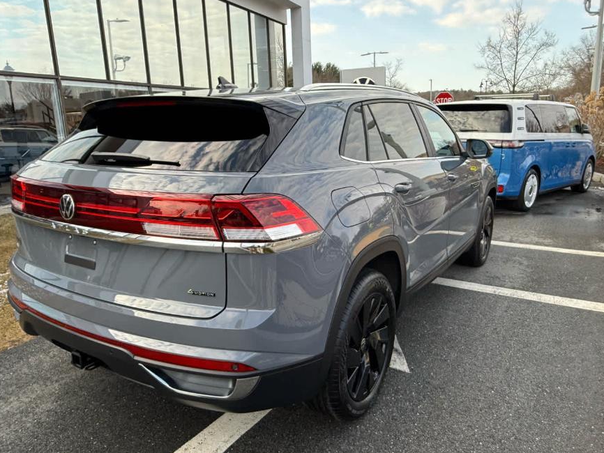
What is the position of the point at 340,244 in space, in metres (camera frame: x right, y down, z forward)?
(0.18, 0.08, 2.11)

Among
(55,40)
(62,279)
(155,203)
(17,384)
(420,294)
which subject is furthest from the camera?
(55,40)

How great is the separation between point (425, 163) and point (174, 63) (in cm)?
1105

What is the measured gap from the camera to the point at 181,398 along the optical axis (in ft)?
6.18

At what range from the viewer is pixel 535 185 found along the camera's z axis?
8304 millimetres

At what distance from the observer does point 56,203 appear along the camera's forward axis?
83.9 inches

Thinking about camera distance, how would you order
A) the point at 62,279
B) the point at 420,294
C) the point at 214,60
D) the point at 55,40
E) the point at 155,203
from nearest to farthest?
the point at 155,203 < the point at 62,279 < the point at 420,294 < the point at 55,40 < the point at 214,60

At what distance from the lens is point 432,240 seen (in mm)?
3357

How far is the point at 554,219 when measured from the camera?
300 inches

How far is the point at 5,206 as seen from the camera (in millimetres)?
8819

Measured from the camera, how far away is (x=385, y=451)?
234cm

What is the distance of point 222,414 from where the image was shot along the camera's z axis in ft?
8.70

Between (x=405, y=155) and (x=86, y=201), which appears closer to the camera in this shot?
(x=86, y=201)

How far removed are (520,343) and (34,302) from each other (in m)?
3.26

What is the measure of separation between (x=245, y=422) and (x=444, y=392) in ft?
4.06

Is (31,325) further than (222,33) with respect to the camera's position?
No

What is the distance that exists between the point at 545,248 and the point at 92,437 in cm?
562

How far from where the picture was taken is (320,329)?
6.68 feet

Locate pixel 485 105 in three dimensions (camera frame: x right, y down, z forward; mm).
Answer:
(3062, -2025, 7687)

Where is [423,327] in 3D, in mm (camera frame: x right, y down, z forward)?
(992, 822, 3729)

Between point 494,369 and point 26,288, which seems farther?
point 494,369

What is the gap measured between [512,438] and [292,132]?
1972 millimetres

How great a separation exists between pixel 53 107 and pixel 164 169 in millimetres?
9193
